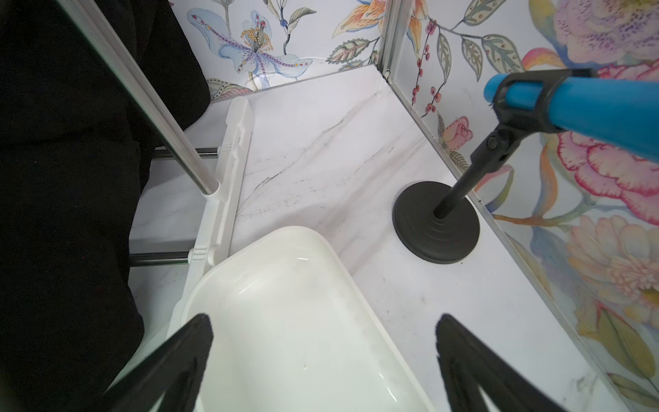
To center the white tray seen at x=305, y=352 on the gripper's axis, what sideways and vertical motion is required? The gripper should go 2.0 centimetres to the left and 17.0 centimetres down.
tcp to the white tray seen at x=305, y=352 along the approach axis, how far I'd say 9.4 centimetres.
